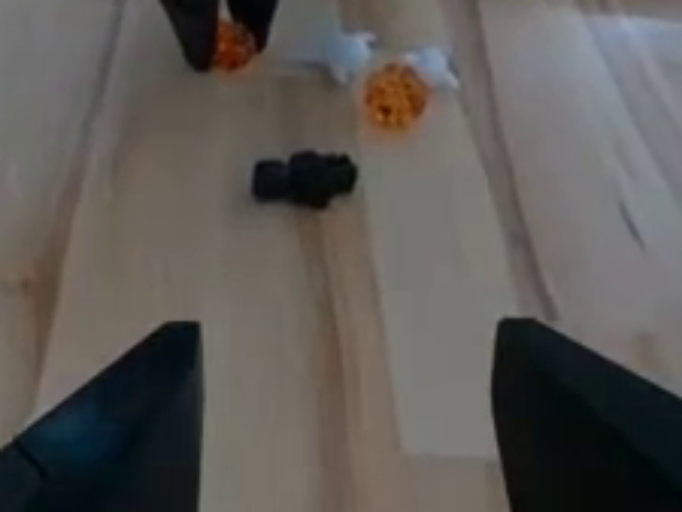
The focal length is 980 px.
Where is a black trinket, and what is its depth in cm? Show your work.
Position in the image: (304, 180)
Edges: (253, 180), (356, 180)
Apparent size = 356 − 253 = 103 px
Real size ≈ 3.5 cm
Distance = focal length × real size / apparent size = 980 × 3.5 / 103 = 33.3 cm
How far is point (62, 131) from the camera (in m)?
0.34
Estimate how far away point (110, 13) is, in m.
0.41
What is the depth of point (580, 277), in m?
0.31
